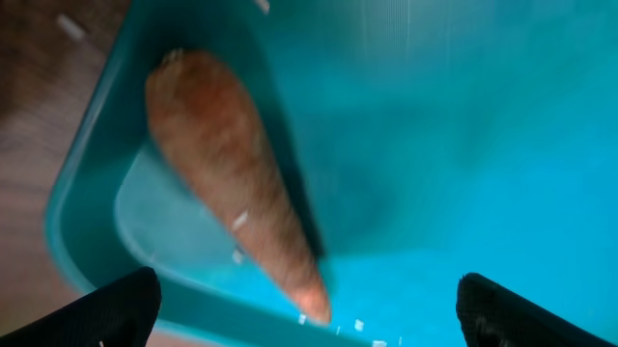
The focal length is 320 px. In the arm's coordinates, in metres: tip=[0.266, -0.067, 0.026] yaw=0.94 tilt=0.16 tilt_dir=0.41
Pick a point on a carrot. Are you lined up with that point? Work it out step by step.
Carrot: at (205, 123)
Spot straight below the gripper: (301, 247)
Offset right in the picture ≈ -0.024 m
Offset up in the picture ≈ 0.050 m
Picture right, in the arm's axes = (cos(yaw), sin(yaw)) = (cos(0.94), sin(0.94)) = (0.590, 0.808)
Picture up, in the arm's axes = (-sin(yaw), cos(yaw)) = (-0.808, 0.590)
Move = offset right × picture right + offset up × picture up = -0.024 × (0.590, 0.808) + 0.050 × (-0.808, 0.590) = (-0.055, 0.010) m
Goal = tip + move = (0.266, -0.067) + (-0.055, 0.010) = (0.211, -0.057) m
Distance to move = √((-0.055)² + 0.010²) = 0.056 m
Lined up (within 0.02 m)? 0.056 ≥ 0.02, so no
